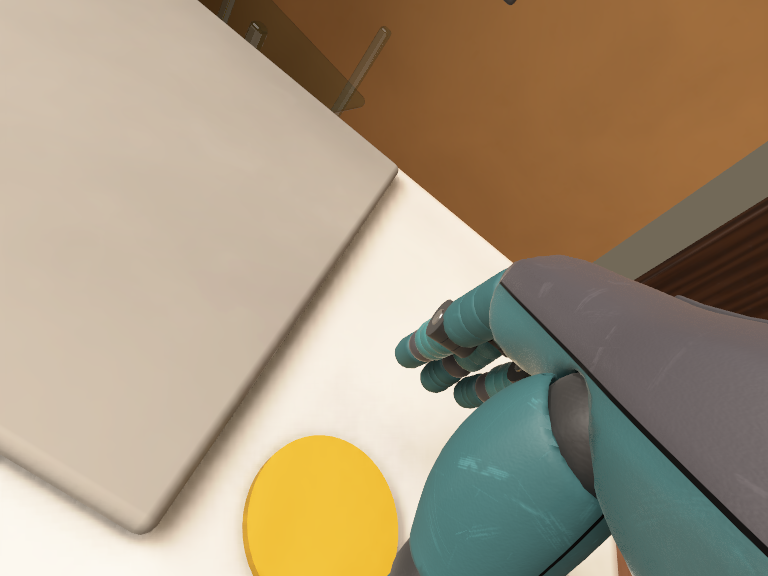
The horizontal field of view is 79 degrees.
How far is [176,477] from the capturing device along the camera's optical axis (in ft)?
0.529

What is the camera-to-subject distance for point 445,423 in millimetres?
261

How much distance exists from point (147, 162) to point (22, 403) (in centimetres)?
12.8

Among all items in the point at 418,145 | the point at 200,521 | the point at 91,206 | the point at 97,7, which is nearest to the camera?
the point at 200,521

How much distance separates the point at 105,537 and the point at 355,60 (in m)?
1.445

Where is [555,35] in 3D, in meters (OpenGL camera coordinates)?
(0.440, 0.647, -1.198)

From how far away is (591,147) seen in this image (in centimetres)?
133.1

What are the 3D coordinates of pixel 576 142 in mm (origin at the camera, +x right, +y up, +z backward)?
(550, 416, -1335)

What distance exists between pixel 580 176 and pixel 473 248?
3.808 feet

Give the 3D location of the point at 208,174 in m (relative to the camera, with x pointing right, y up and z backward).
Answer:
(-0.094, 0.061, -0.249)

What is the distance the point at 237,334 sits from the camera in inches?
8.09

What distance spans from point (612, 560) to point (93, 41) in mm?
418

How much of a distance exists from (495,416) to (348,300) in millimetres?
194

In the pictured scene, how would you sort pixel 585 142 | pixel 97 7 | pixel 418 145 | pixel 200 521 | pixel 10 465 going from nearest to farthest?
pixel 10 465, pixel 200 521, pixel 97 7, pixel 585 142, pixel 418 145

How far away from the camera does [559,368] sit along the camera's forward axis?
87 millimetres

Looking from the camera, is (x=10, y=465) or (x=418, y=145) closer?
(x=10, y=465)

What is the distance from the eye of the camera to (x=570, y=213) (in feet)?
4.799

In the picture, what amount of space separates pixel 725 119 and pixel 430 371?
138.9 centimetres

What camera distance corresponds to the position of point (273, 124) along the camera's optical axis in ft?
1.009

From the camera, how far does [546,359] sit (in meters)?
0.092

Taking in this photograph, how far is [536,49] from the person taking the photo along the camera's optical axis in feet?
4.031

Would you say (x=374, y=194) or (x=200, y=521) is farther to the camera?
(x=374, y=194)
